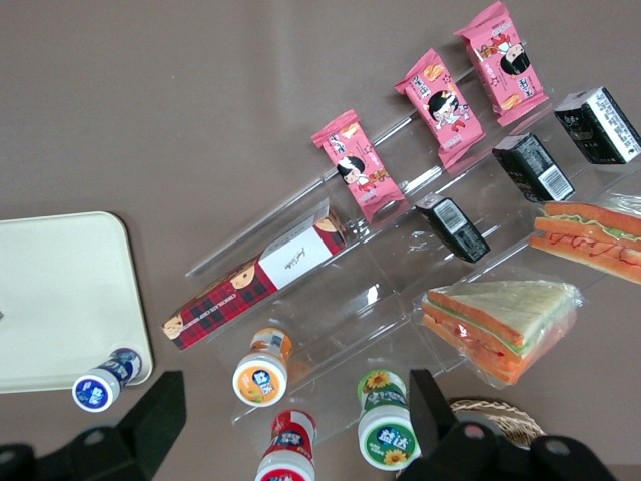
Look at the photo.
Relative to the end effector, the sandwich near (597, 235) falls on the right.
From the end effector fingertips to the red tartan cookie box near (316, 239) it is 27.4 centimetres.
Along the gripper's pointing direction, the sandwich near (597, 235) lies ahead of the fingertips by 16.6 centimetres.
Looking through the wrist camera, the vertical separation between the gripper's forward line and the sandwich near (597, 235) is 3.7 centimetres up.
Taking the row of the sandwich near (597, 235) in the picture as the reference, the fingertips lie below it.
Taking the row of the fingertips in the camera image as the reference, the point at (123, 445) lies below it.
